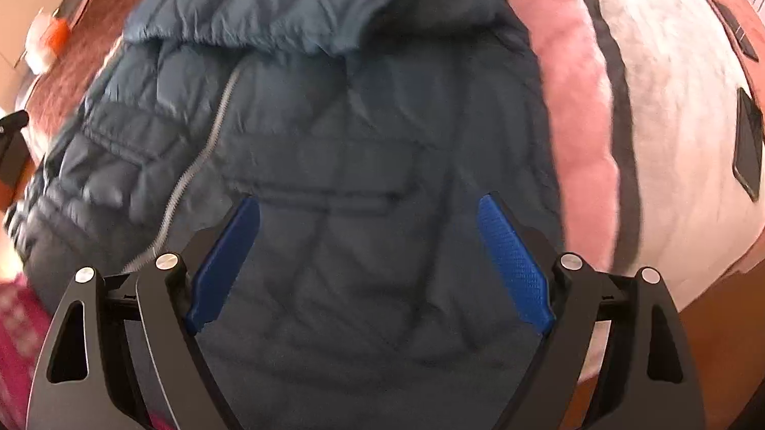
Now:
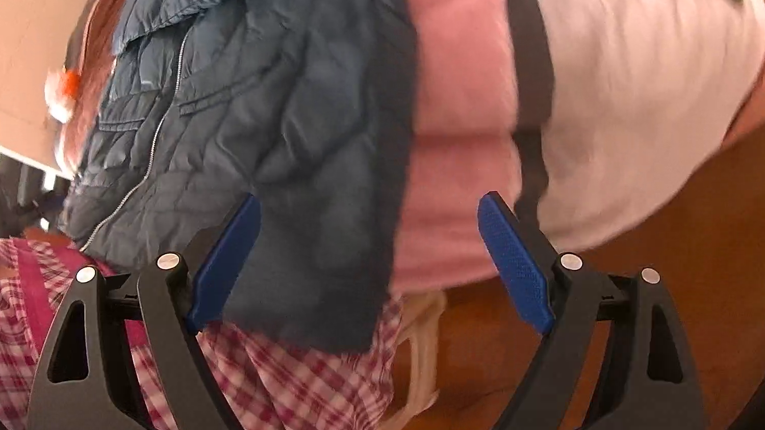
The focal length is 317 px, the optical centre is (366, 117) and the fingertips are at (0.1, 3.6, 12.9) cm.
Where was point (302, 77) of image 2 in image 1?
[447, 226]
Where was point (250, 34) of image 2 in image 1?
[358, 126]
